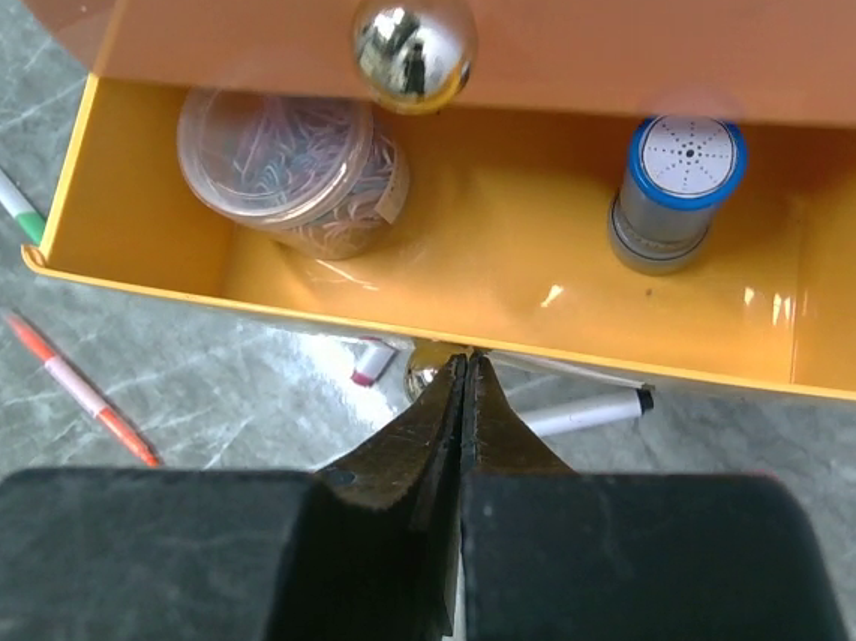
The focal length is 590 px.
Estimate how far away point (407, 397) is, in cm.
30.9
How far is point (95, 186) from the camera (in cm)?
16.7
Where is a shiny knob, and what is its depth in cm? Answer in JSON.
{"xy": [414, 30], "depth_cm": 10.0}
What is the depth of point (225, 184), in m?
0.176
